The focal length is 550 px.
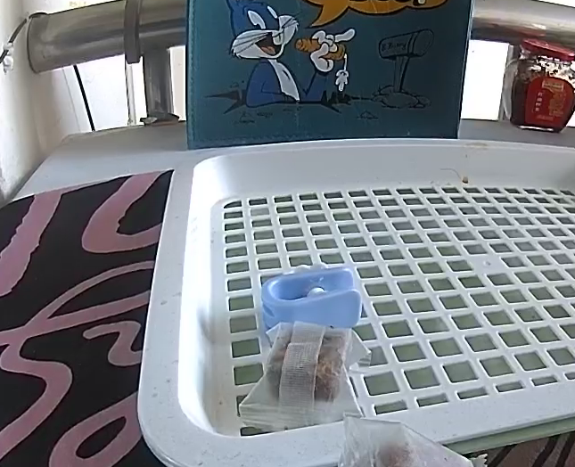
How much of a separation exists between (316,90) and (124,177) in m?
0.193

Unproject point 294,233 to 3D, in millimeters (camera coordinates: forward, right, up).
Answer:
(304, 4, 0)

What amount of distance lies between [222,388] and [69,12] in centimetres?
48.1

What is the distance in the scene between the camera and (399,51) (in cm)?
48.6

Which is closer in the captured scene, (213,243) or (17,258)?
(213,243)

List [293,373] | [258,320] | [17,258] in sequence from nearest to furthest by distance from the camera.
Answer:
[293,373] → [258,320] → [17,258]

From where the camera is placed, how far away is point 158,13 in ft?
1.689

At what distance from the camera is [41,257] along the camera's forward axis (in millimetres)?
319

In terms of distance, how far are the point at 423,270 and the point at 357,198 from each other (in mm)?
91

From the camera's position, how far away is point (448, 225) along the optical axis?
310 millimetres

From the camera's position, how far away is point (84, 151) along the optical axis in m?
0.515

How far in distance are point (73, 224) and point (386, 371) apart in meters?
0.248

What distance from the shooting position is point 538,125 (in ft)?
1.851

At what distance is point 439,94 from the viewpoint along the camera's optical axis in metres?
0.498

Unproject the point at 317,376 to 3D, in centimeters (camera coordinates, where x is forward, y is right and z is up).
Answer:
(16.8, 0.9, -4.5)

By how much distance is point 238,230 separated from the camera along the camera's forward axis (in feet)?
1.013

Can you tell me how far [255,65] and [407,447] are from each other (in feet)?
1.401

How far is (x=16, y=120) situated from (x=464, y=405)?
0.493 meters

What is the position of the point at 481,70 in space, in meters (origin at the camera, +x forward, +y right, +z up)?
(1.451, 0.520, 0.482)

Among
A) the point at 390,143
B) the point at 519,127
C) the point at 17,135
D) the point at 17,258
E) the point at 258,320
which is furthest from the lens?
the point at 519,127

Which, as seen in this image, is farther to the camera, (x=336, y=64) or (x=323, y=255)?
(x=336, y=64)

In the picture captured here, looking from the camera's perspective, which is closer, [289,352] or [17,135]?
[289,352]

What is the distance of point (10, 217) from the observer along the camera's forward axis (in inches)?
14.73
